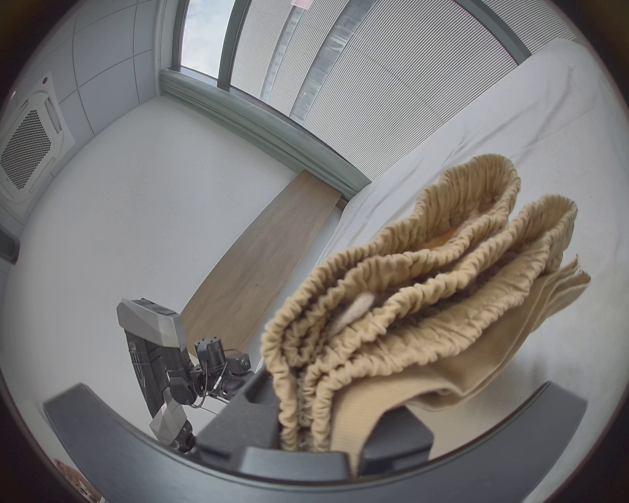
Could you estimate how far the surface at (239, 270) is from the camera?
91.8 cm.
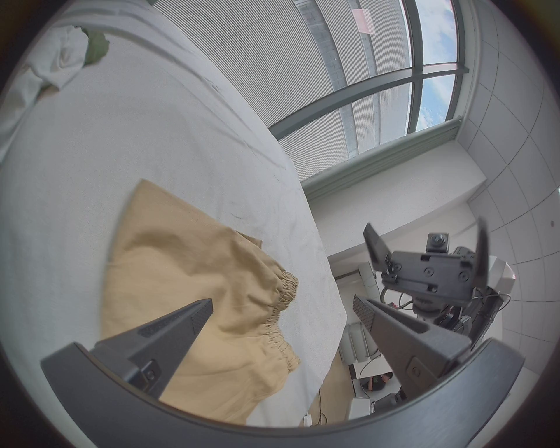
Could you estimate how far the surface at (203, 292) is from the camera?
13.3 cm.
